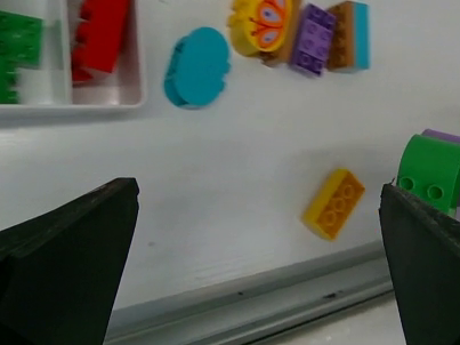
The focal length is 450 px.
Which way should the camera turn, right or left, for the purple lego at (313, 40) to still be visible after whatever is at the centre of the current view has left the frame? Right.
If motion from the purple lego at (313, 40)'s position to the teal rounded lego at (199, 67)'s position continued one more equal step, would it end up to the left or right of the teal rounded lego at (199, 67)? Left.
A horizontal scan of the image sees the teal rounded lego at (199, 67) before the green square lego at (14, 34). At which edge, right or left, does the scan finish? Left.
If you guide a person sharing the camera's view toward the green square lego at (14, 34) by clock directions, with 12 straight ahead, is it closer to 3 o'clock or 9 o'clock? 9 o'clock.
